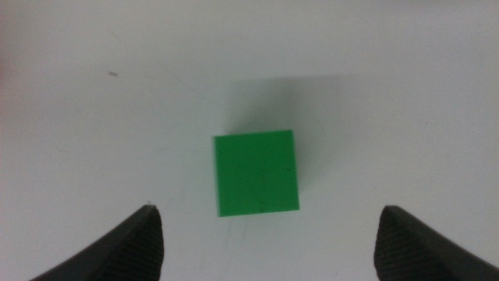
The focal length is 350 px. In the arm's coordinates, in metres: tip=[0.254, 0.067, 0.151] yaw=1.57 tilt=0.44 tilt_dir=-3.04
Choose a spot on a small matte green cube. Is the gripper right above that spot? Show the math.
Small matte green cube: pixel (253, 155)
Where the gripper would land: (268, 203)
Gap right in the image ≈ -0.009 m
Gap up in the image ≈ 0.029 m
Image right, in the arm's axes = (cos(yaw), sin(yaw)) = (cos(1.57), sin(1.57)) = (0.001, 1.000)
Image up, in the arm's axes = (-sin(yaw), cos(yaw)) = (-1.000, 0.001)
Move = gap right × image right + gap up × image up = -0.009 × (0.001, 1.000) + 0.029 × (-1.000, 0.001) = (-0.029, -0.009) m
New position = tip + move = (0.254, 0.067) + (-0.029, -0.009) = (0.225, 0.058) m
Distance to move = √((-0.029)² + (-0.009)²) = 0.030 m
Lined up (within 0.02 m)? 0.030 ≥ 0.02, so no
